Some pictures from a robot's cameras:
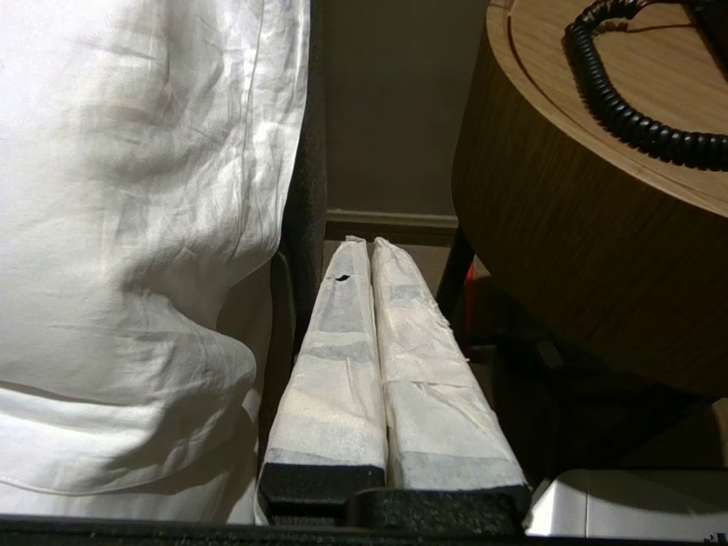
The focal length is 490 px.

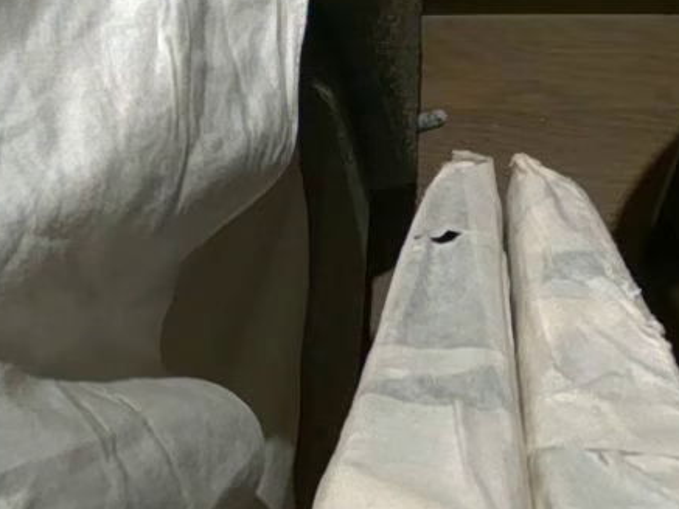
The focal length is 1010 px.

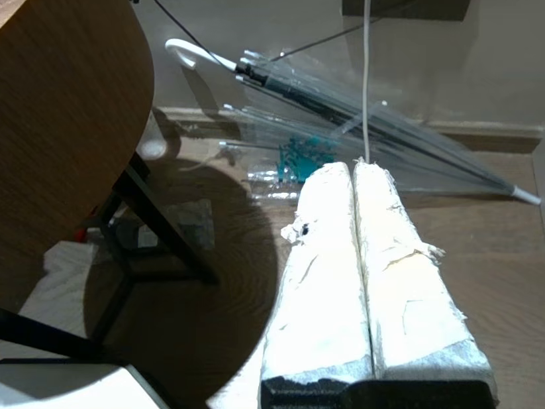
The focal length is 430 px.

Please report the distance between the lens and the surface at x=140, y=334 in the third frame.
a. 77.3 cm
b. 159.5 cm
a

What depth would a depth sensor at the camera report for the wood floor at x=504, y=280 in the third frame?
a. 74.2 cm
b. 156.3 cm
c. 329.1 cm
a

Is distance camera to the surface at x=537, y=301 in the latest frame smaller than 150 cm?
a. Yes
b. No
a

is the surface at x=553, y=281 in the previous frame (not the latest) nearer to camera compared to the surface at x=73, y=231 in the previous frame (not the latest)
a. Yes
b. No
a

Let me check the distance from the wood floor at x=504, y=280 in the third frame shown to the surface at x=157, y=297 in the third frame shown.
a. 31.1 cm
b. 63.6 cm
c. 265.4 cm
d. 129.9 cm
b

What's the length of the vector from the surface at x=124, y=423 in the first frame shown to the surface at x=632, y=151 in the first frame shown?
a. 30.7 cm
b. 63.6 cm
a

